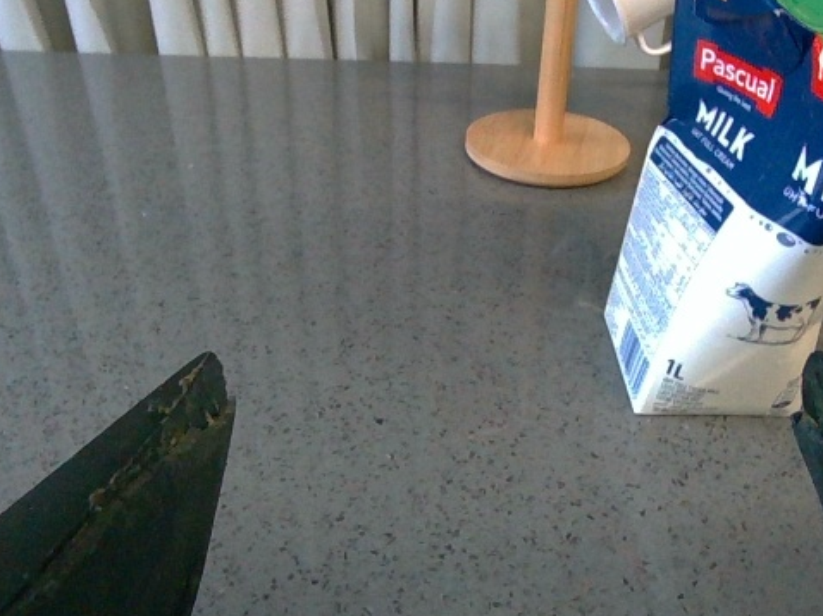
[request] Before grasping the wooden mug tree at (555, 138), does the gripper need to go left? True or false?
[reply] false
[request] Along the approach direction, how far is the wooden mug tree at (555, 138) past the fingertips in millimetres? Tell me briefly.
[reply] About 411 mm.
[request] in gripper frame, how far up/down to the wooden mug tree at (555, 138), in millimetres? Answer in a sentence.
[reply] Move the gripper 141 mm down.
